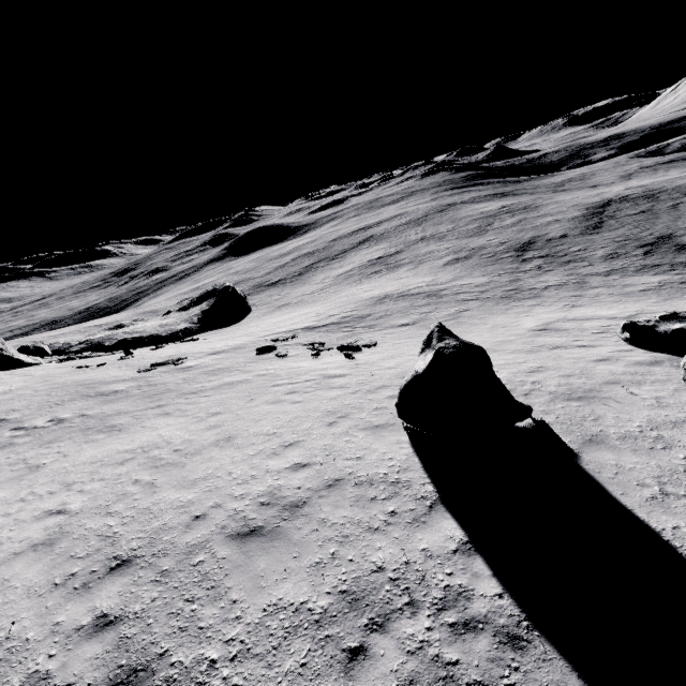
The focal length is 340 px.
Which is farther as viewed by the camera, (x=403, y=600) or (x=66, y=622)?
(x=66, y=622)

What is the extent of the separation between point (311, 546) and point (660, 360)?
13700 millimetres

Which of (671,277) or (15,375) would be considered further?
(671,277)

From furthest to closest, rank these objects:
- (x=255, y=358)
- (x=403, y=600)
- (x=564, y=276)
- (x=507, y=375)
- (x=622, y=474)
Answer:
(x=564, y=276) → (x=255, y=358) → (x=507, y=375) → (x=622, y=474) → (x=403, y=600)

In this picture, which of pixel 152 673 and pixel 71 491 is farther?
pixel 71 491

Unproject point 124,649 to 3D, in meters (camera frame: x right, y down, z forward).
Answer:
(-3.09, 4.33, 4.86)

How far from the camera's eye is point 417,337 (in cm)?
1969

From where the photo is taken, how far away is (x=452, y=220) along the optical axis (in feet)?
217

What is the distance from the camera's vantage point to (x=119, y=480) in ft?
28.8

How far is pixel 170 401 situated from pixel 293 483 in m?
8.69

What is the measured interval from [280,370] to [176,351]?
545 inches

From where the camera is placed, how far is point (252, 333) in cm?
2923

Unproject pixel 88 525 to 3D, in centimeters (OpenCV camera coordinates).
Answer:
(-543, 390, 731)

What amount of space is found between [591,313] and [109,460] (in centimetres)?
2382

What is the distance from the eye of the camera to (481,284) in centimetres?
3027

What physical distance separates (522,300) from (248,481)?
75.2 feet

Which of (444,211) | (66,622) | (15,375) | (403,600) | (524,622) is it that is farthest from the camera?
(444,211)

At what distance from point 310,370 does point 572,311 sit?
16.4 metres

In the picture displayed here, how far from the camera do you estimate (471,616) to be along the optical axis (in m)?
4.59

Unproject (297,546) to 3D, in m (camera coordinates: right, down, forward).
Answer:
(-0.80, 3.58, 6.04)

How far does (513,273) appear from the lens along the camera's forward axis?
3234 cm

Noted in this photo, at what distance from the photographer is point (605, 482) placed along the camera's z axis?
6.41 meters

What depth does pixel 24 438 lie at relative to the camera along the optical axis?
12.3 meters
